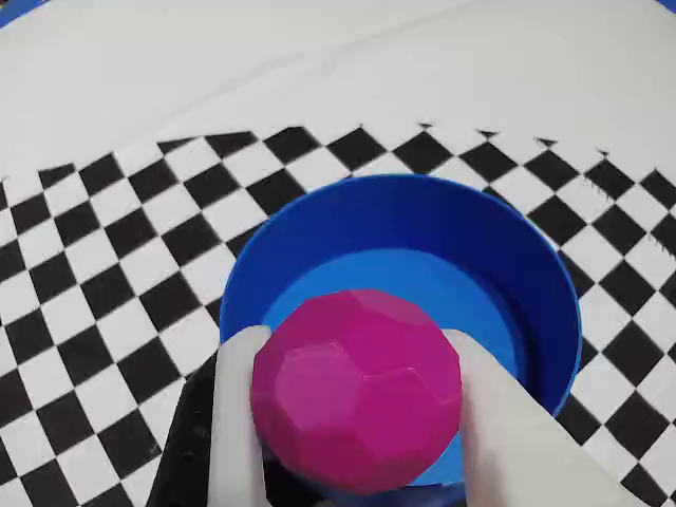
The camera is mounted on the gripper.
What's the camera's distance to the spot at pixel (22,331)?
The camera is 18.1 cm from the spot at pixel (22,331).
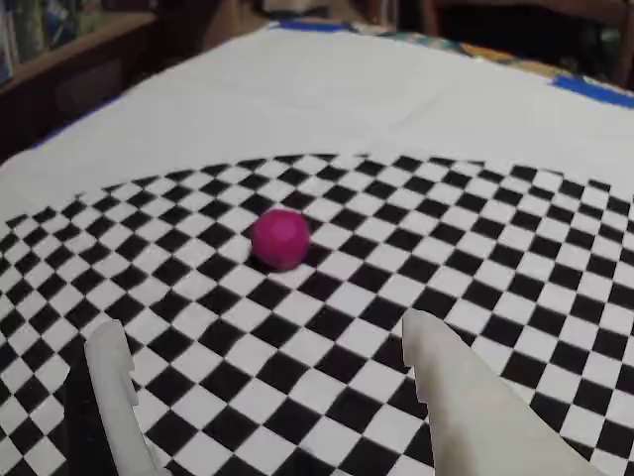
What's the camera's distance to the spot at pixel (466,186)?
The camera is 38.0 cm from the spot at pixel (466,186).
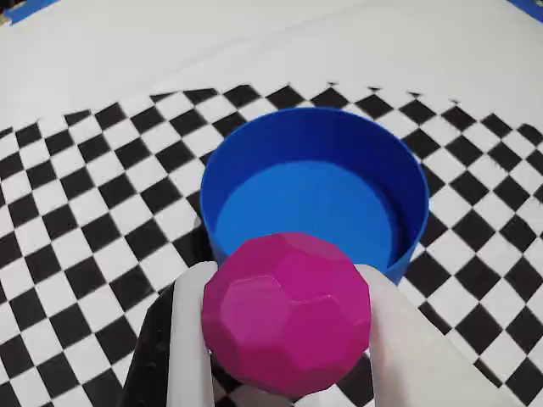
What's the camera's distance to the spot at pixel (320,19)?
The camera is 34.5 cm from the spot at pixel (320,19).
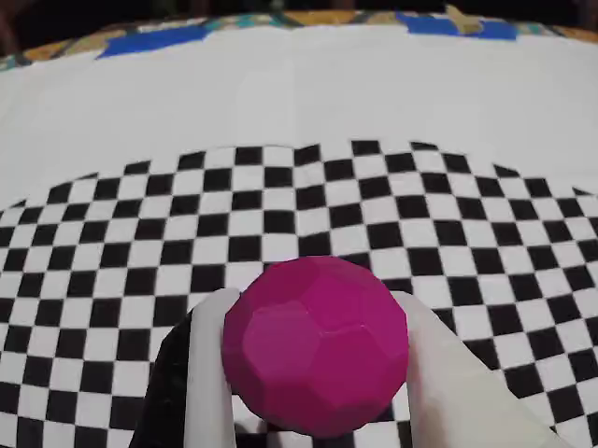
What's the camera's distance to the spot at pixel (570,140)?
The camera is 37.6 cm from the spot at pixel (570,140).
